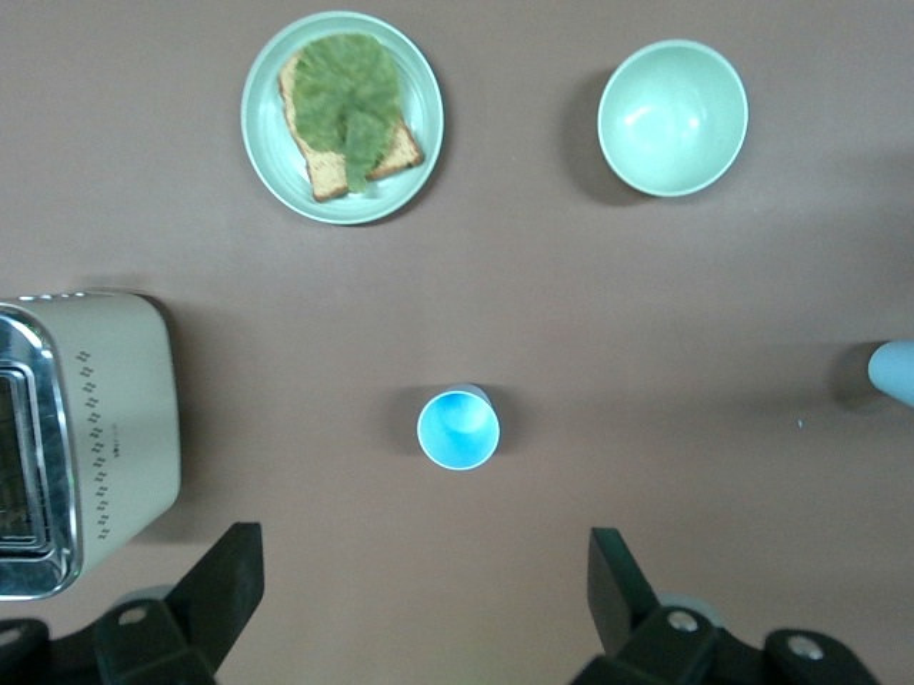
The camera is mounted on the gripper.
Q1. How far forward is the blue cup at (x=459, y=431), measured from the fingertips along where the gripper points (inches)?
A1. approximately 16.6in

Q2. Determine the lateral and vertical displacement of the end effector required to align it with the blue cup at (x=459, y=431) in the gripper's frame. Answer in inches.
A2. 0.3in right, 2.5in down

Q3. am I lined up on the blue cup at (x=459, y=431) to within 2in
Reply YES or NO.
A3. NO

